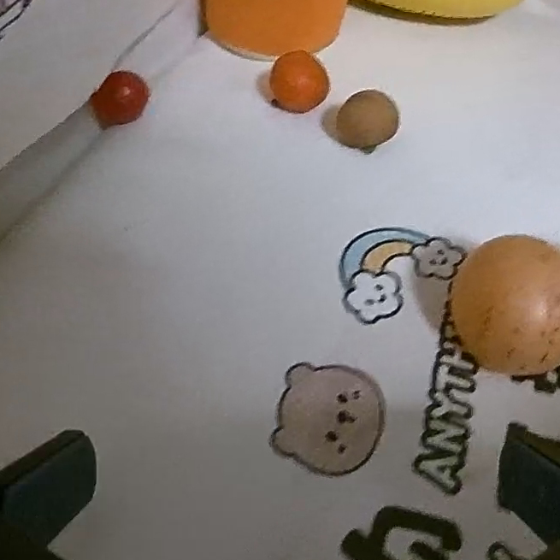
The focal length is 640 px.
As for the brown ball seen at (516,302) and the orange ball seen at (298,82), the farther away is the orange ball.
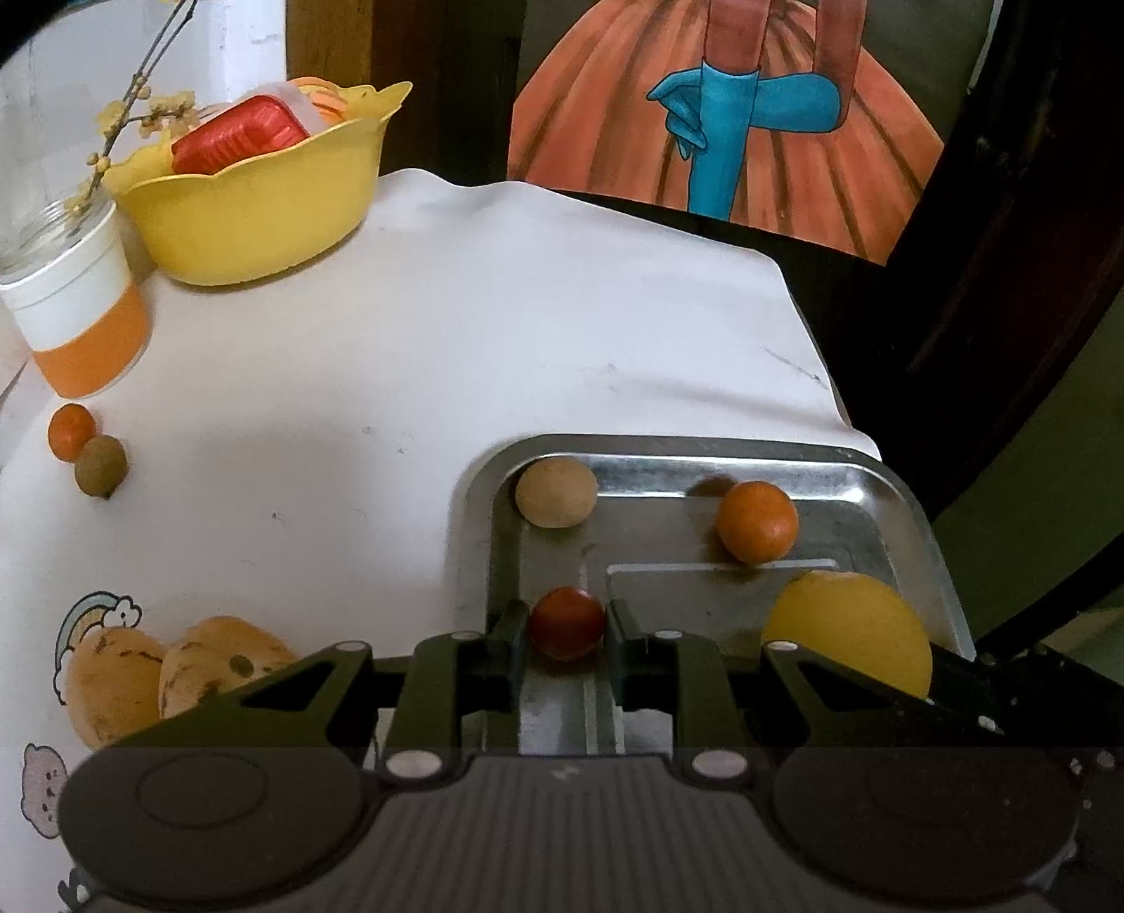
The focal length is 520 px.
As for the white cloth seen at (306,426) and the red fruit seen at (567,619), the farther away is the white cloth.
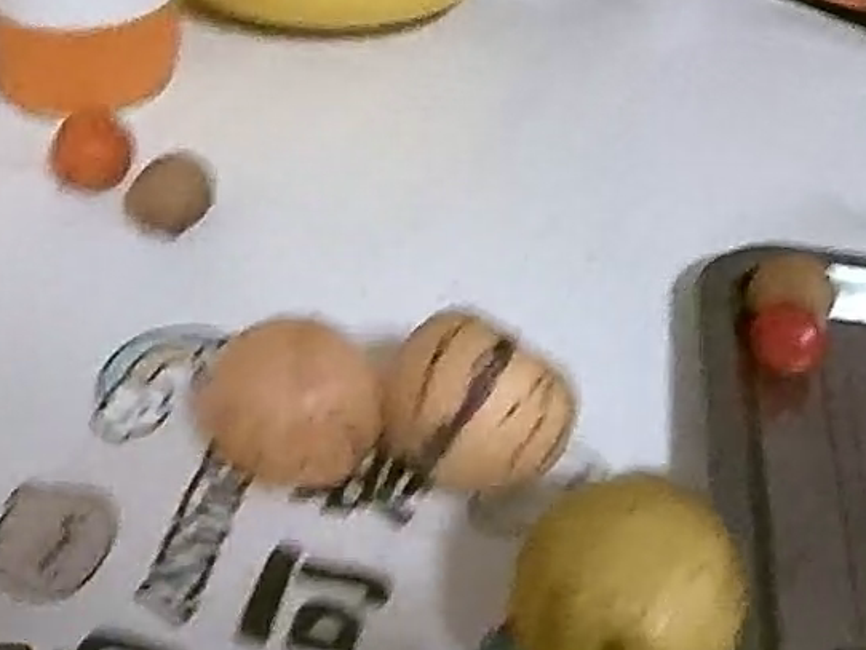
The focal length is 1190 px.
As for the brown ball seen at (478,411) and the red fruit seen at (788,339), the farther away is the red fruit.
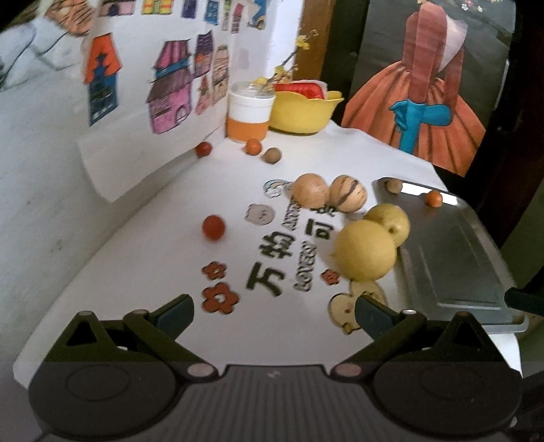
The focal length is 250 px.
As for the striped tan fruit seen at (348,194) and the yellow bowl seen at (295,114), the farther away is the yellow bowl.
